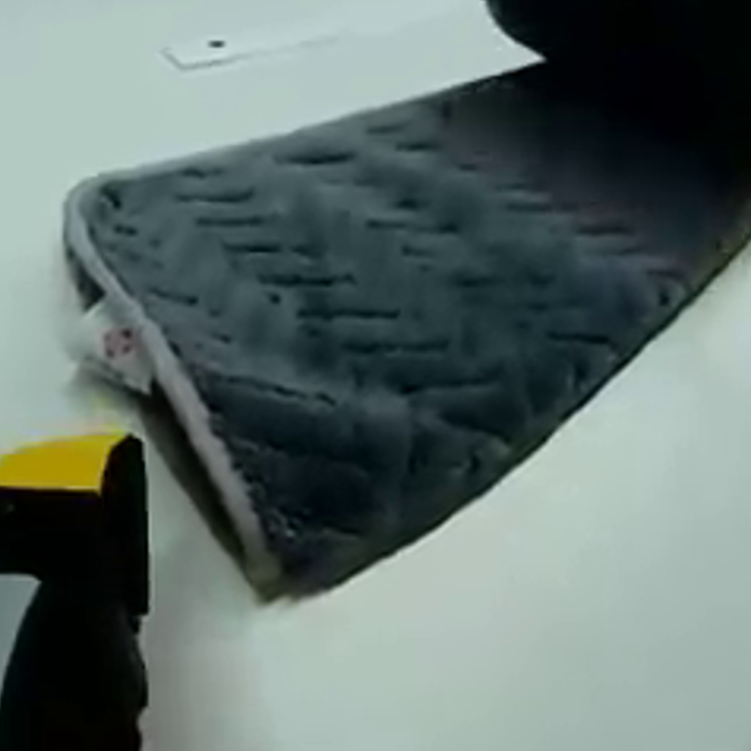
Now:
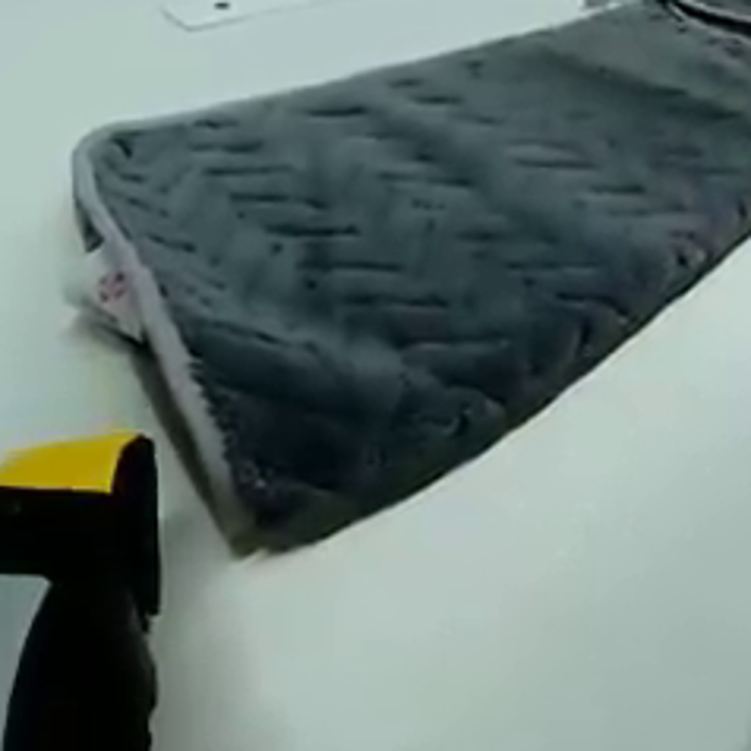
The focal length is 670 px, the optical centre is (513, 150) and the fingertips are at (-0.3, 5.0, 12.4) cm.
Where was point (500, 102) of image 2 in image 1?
[480, 147]
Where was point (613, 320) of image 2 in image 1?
[605, 357]
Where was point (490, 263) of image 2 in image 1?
[483, 306]
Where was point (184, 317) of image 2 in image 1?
[198, 372]
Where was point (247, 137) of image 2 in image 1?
[233, 186]
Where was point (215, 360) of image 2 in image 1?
[234, 415]
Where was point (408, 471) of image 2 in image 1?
[426, 512]
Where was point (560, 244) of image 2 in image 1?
[549, 285]
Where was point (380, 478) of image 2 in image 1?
[401, 520]
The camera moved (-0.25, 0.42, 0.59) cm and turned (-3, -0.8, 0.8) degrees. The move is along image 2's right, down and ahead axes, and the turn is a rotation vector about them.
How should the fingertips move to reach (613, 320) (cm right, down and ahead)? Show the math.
Match in image 1: (605, 357)
Lens distortion: small
With the camera's turn undone = (605, 357) rotated by (3, 0.8, -0.8) degrees = (616, 318)
Parallax in x = 616 − 613 = 3 px, too small to triangulate
Estimated depth ≈ 18.6 cm
Right of the camera ≈ 2.9 cm
Down from the camera ≈ 4.9 cm
From the fingertips = (right, down, depth) − fingertips = (2.9, 4.9, 18.6) − (-0.3, 5.0, 12.4) = (3.2, -0.1, 6.2) cm
Would closing now pinch that exact spot? no
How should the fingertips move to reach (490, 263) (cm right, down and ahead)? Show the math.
Match in image 1: (483, 306)
Lens distortion: small
With the camera's turn undone = (483, 306) rotated by (3, 0.8, -0.8) degrees = (495, 270)
Parallax in y = 270 − 263 = 7 px, too small to triangulate
Estimated depth ≈ 19.5 cm
Right of the camera = (x − centre x) × depth / focal length = (490 − 513) × 19.5 / 670 = -0.7 cm
Down from the camera = (y − centre y) × depth / focal length = (263 − 150) × 19.5 / 670 = 3.3 cm
From the fingertips = (right, down, depth) − fingertips = (-0.7, 3.3, 19.5) − (-0.3, 5.0, 12.4) = (-0.4, -1.7, 7.1) cm
Would closing now pinch that exact spot? no
